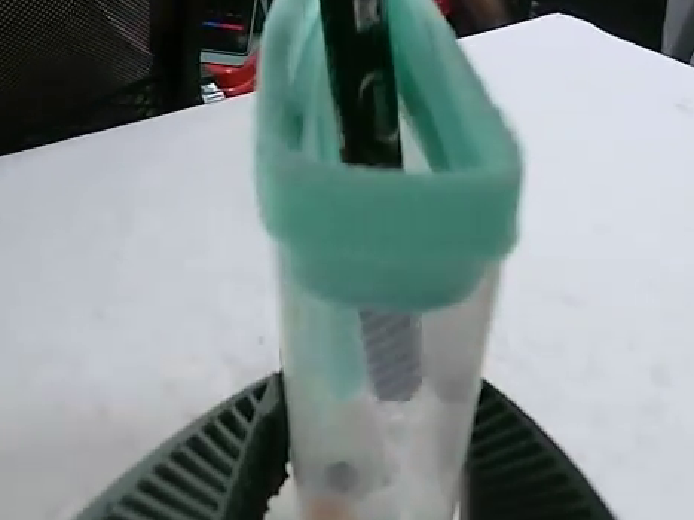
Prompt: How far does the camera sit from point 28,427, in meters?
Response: 0.292

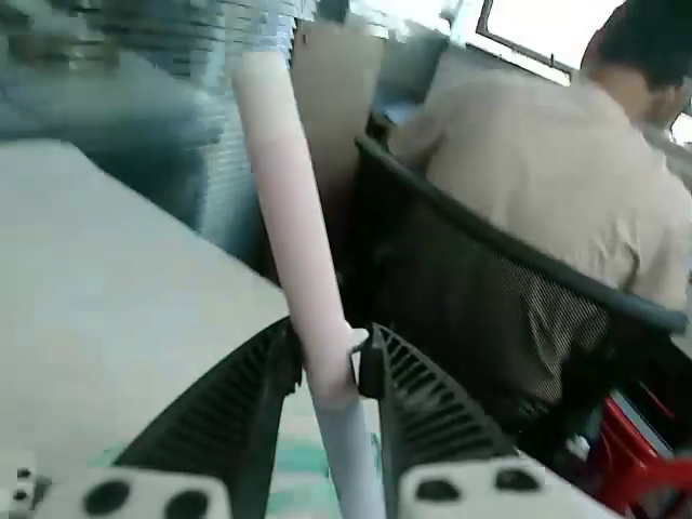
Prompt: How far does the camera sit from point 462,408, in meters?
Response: 0.099

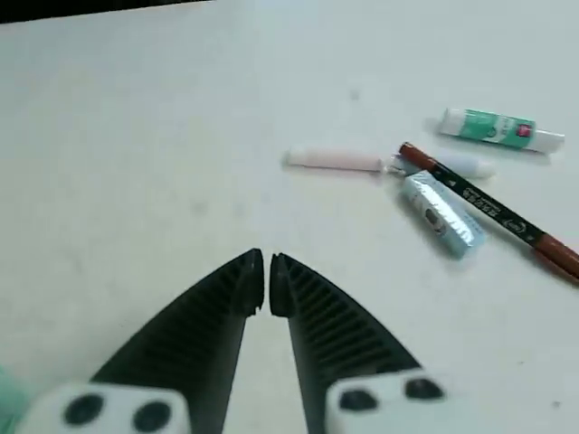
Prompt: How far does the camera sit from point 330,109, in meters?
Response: 0.360

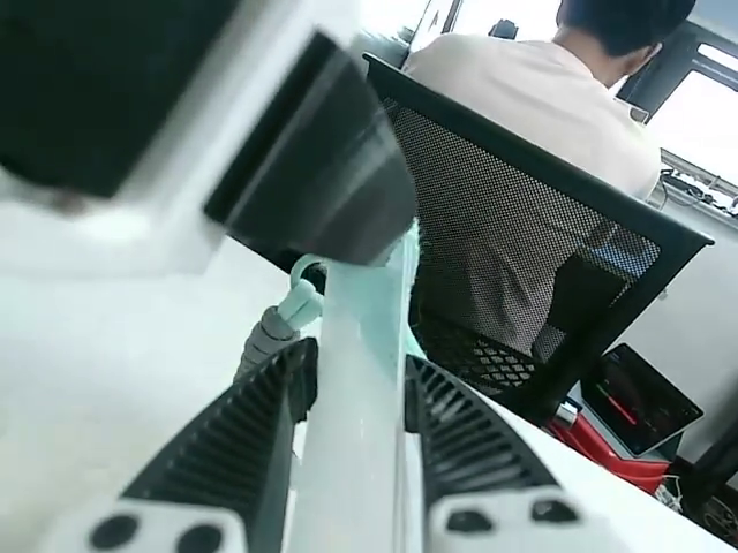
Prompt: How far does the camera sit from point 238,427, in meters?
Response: 0.095

